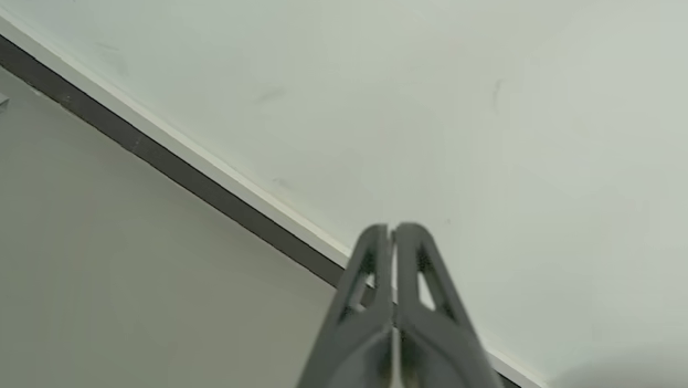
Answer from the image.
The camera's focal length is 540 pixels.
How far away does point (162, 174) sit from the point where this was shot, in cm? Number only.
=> 73.7
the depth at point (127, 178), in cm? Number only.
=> 70.4
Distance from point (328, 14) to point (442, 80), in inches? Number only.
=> 5.6
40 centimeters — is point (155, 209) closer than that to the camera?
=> No.
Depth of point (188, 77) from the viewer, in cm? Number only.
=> 66.3
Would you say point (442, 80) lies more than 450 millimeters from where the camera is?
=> Yes.
